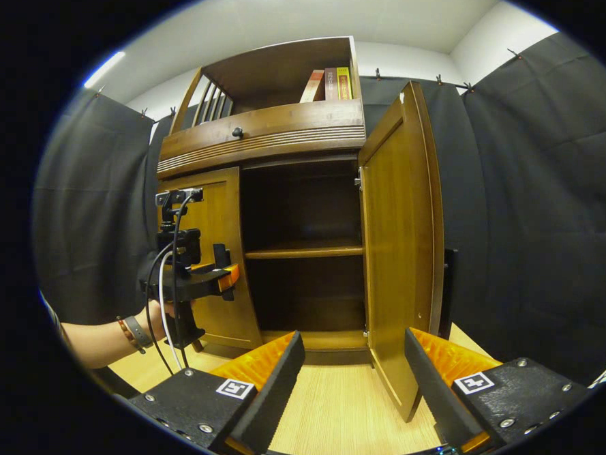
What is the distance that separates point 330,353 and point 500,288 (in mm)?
609

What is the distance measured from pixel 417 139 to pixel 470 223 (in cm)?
61.0

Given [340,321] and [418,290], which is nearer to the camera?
[418,290]

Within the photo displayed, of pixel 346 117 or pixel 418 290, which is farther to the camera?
pixel 346 117

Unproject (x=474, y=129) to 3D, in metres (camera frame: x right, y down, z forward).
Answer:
(0.575, -0.402, 0.512)

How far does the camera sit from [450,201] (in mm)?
528

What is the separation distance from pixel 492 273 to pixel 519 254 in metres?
0.131

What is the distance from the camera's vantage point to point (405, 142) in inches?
4.82

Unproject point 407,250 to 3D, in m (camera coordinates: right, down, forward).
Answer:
(0.072, 0.019, 0.139)

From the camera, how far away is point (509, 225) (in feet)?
1.480

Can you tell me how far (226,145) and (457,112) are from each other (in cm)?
74.3

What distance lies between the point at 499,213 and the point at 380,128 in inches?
25.33

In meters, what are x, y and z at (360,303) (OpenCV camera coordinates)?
(0.134, 0.208, 0.482)

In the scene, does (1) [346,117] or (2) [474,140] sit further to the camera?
(2) [474,140]

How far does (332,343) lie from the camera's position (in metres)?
0.319

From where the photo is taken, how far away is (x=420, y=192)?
4.35 inches

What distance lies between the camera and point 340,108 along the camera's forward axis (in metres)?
0.267

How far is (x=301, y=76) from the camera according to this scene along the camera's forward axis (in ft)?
1.419

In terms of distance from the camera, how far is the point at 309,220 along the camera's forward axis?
516mm

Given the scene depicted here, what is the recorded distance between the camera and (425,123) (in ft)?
0.313

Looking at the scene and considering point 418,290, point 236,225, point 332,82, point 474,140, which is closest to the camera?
point 418,290

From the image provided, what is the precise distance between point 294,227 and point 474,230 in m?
0.540

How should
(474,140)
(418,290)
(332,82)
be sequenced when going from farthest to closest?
(474,140) → (332,82) → (418,290)
